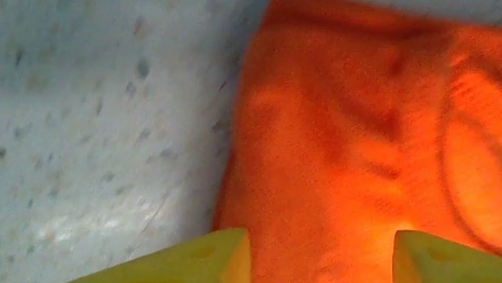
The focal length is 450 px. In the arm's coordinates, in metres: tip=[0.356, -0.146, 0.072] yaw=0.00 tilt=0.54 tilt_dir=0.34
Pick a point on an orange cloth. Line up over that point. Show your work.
Orange cloth: pixel (384, 122)
Spot straight below the gripper: (255, 177)
Error right in the image ≈ 0.037 m
Error up in the image ≈ 0.012 m
Image right, in the arm's axes = (cos(yaw), sin(yaw)) = (cos(0.00), sin(0.00)) = (1.000, 0.000)
Image up, in the arm's axes = (-sin(yaw), cos(yaw)) = (0.000, 1.000)
Move = error right × image right + error up × image up = 0.037 × (1.000, 0.000) + 0.012 × (0.000, 1.000) = (0.037, 0.012) m
Goal = tip + move = (0.356, -0.146) + (0.037, 0.012) = (0.393, -0.134) m
Length of the move = √(0.037² + 0.012²) = 0.039 m
Lined up to begin with (within 0.02 m)? 0.039 ≥ 0.02, so no
